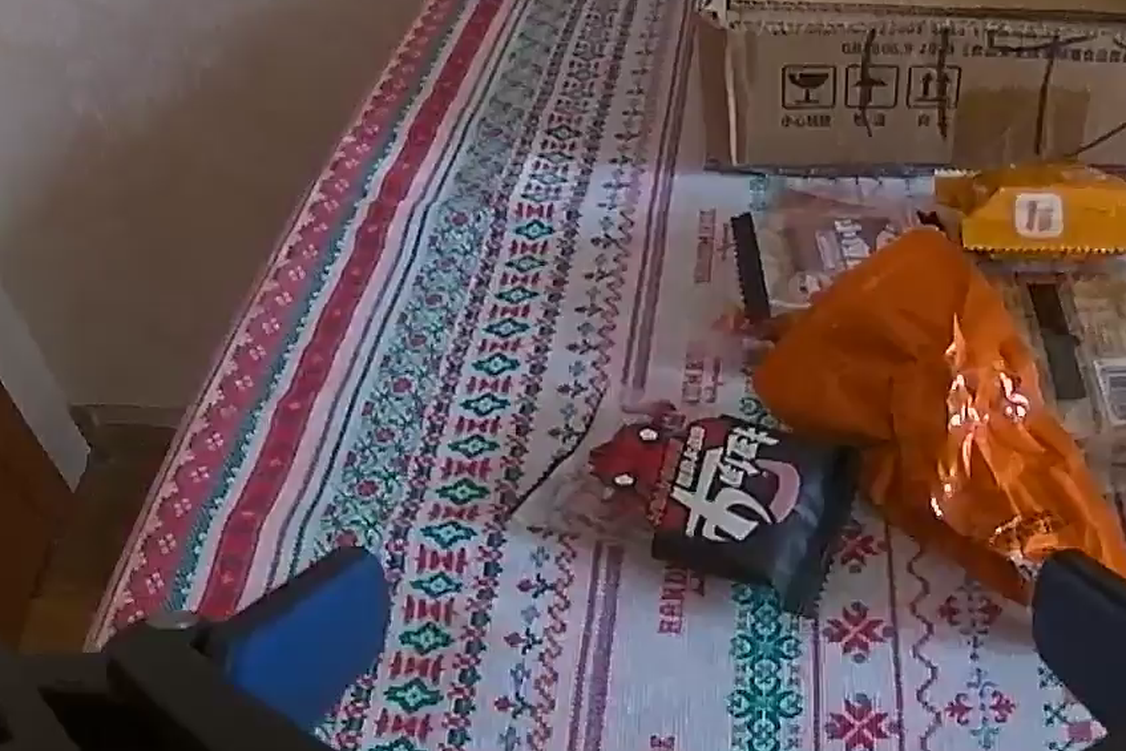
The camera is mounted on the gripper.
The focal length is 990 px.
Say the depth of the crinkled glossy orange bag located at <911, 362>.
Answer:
The crinkled glossy orange bag located at <911, 362> sits about 28 cm away.
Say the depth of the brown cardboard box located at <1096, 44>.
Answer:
The brown cardboard box located at <1096, 44> sits about 34 cm away.
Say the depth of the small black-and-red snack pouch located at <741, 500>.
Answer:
The small black-and-red snack pouch located at <741, 500> sits about 26 cm away.
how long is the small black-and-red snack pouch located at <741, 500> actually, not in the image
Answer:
Looks like 7 cm.
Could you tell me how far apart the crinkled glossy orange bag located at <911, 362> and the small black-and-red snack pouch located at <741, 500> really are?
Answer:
I get 6 cm.
